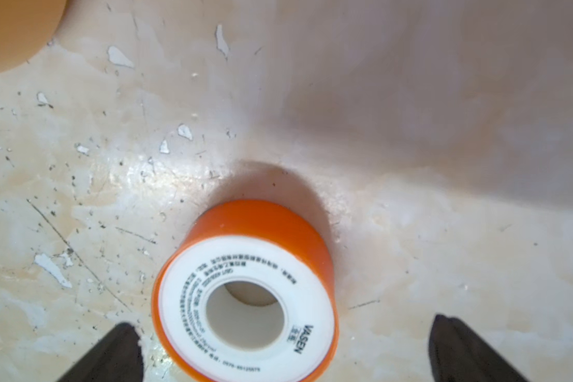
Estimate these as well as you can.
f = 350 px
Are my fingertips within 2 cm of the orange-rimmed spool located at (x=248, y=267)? Nope.
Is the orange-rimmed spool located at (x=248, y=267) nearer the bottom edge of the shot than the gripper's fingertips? Nope.
